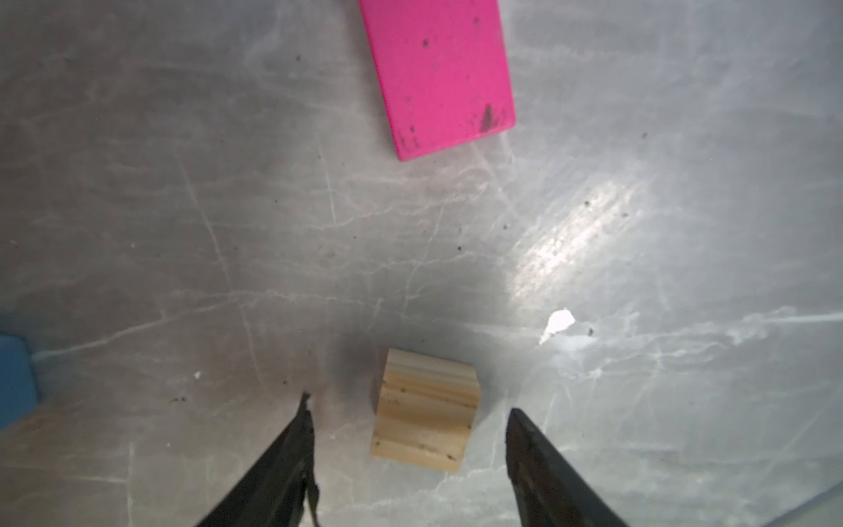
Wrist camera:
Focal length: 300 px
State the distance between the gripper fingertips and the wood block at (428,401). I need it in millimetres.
11 millimetres in a straight line.
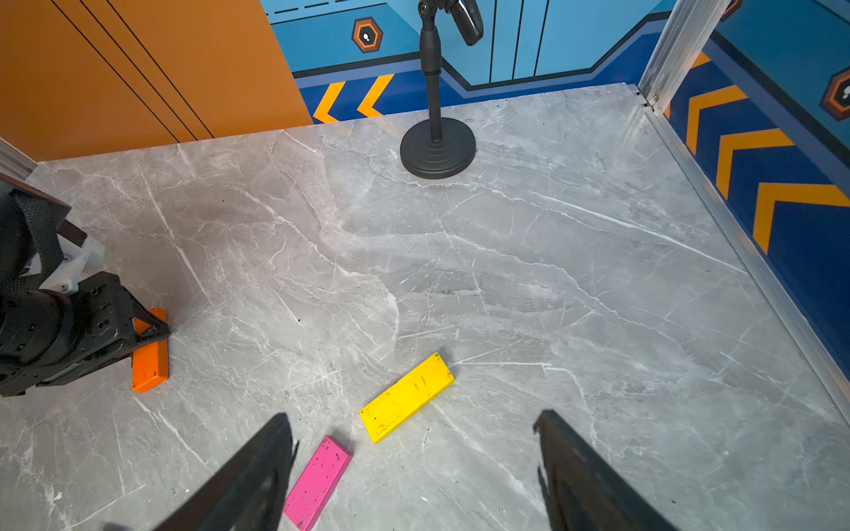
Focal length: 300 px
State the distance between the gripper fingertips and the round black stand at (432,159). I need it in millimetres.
384 millimetres in a straight line.
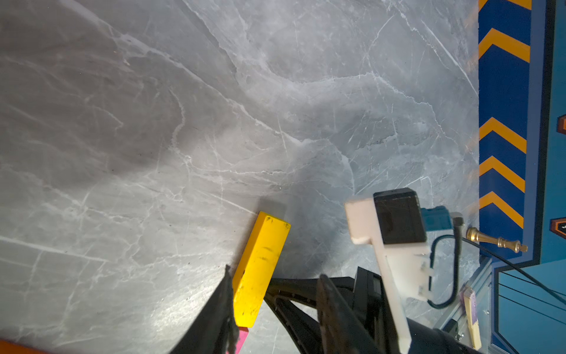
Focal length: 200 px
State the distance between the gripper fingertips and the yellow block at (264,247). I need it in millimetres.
80 millimetres in a straight line.
